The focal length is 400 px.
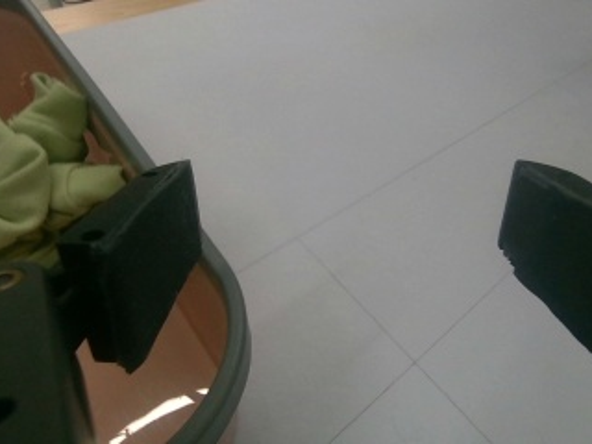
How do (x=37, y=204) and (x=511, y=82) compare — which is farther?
(x=511, y=82)

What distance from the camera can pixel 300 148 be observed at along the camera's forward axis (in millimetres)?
282

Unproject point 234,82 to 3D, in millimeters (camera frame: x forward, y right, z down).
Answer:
(330, -50, -114)

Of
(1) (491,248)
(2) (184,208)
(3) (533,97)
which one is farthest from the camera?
(3) (533,97)

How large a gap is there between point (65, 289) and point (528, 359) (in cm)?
20.4

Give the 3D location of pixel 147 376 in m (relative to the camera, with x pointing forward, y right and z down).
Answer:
(0.178, -0.064, 0.067)

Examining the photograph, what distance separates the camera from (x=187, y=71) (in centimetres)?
33.7

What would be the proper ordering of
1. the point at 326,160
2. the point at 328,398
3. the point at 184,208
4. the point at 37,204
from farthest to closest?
the point at 326,160, the point at 328,398, the point at 37,204, the point at 184,208

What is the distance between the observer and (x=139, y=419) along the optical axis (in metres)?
0.167

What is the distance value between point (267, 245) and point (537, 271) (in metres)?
0.159

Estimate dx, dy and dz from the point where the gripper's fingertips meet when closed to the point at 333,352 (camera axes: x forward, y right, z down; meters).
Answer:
(0.084, 0.006, 0.067)

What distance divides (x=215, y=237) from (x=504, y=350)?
0.164m

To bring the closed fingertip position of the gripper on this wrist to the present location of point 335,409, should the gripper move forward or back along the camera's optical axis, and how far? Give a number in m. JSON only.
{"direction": "forward", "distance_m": 0.068}

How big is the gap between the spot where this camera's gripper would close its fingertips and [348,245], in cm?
12.7

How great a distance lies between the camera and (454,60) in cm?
37.3

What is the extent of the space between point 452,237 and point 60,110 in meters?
0.210

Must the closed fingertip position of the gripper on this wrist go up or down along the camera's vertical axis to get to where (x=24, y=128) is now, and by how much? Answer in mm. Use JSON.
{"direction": "up", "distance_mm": 32}

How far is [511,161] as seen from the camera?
0.284 meters

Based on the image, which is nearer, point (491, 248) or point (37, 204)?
point (37, 204)

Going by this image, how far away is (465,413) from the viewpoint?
0.574ft

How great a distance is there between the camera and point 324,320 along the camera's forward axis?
0.201 meters

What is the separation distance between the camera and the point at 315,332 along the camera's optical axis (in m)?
0.197

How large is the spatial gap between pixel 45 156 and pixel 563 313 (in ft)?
0.564

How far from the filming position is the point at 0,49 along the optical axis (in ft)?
0.778

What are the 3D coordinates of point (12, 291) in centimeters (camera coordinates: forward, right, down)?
(6.6, -4.5, 1.1)

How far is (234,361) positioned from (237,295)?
0.018 metres

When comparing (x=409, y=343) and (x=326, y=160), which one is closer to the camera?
(x=409, y=343)
